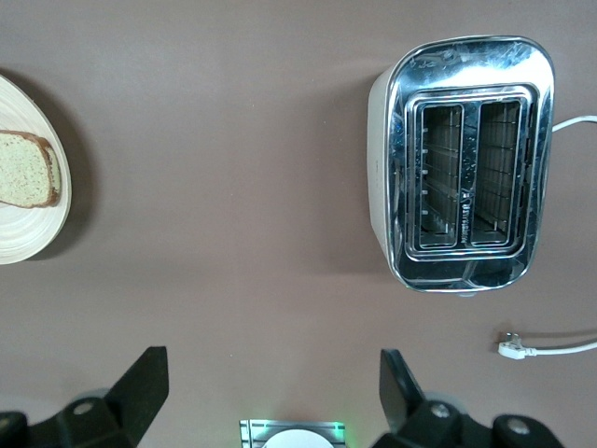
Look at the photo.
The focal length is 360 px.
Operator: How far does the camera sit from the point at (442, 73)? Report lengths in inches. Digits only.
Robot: 12.7
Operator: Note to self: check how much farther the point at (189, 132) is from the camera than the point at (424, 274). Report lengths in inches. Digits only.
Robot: 6.0
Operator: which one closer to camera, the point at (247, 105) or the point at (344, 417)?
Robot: point at (247, 105)
